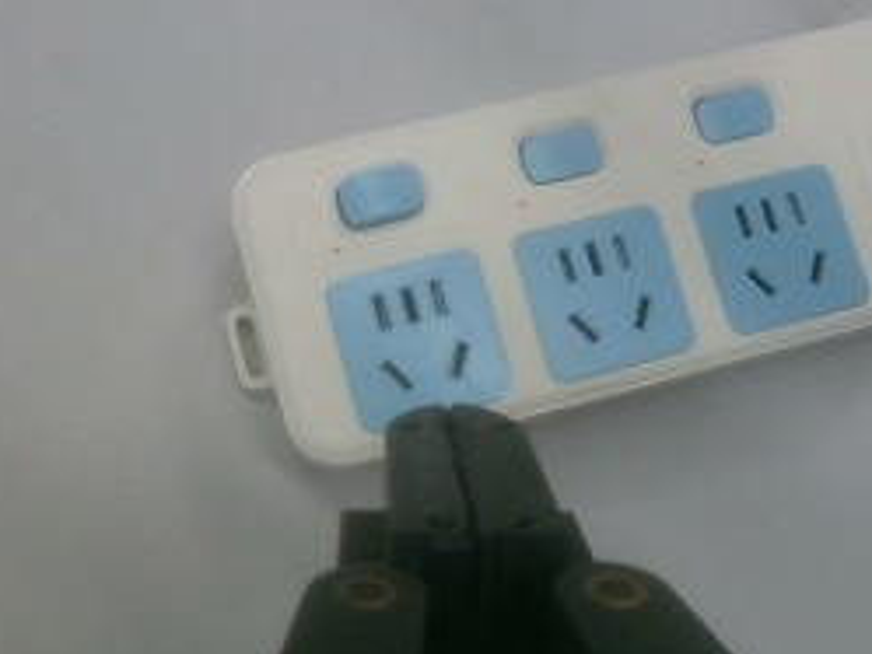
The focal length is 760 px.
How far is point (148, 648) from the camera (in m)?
0.182
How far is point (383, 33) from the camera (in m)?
0.205
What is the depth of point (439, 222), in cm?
16.8
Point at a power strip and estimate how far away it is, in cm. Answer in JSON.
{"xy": [611, 243], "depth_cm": 16.9}
